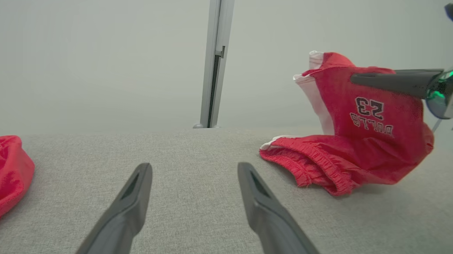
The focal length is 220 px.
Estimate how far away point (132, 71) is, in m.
0.647
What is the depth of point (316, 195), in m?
0.274
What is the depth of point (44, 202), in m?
0.236
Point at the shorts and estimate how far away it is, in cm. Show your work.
Pixel: (371, 135)
Edges: (326, 190), (384, 68)
Span in pixels = √((384 - 326)² + (190 - 68)²) = 135 px
Physical span ≈ 15.6 cm
Depth = focal length × physical span / span in pixels = 220 × 15.6 / 135 = 25.4 cm
